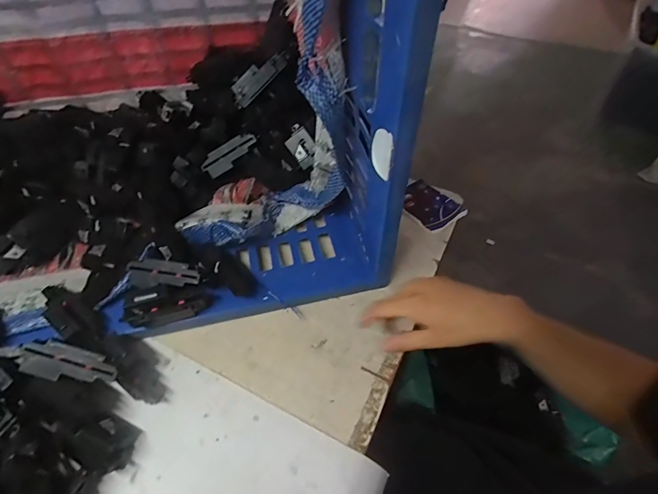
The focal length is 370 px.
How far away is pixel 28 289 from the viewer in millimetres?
496

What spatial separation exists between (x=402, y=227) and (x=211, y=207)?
11.35 inches

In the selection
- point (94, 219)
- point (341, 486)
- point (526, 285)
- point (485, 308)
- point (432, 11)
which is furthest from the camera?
point (526, 285)

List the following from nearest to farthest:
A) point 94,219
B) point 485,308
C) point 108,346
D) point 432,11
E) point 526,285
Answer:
point 432,11 < point 485,308 < point 108,346 < point 94,219 < point 526,285

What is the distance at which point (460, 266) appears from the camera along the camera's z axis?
1446 millimetres

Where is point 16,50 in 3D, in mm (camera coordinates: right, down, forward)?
(-468, -294, 562)

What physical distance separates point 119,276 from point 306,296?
0.246m

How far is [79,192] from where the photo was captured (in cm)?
53.2

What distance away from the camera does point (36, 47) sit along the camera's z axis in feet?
1.857

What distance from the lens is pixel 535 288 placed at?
151.0cm

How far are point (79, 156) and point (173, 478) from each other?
1.583ft

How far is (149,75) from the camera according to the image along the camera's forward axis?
635 millimetres

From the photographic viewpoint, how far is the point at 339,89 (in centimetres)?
40.9

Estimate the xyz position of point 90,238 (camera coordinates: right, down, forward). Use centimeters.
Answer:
(-33.1, -1.2, 52.2)

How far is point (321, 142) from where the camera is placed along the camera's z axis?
1.578 feet

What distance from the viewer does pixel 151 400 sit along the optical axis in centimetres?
41.7

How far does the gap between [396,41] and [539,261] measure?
1334mm

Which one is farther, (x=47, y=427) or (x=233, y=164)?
(x=233, y=164)

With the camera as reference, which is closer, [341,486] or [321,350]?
[341,486]

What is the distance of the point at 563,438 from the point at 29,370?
0.819m

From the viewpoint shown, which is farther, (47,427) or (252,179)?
(252,179)

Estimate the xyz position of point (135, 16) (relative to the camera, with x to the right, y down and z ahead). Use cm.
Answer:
(-29.5, -35.2, 57.2)

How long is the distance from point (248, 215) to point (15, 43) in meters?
0.438
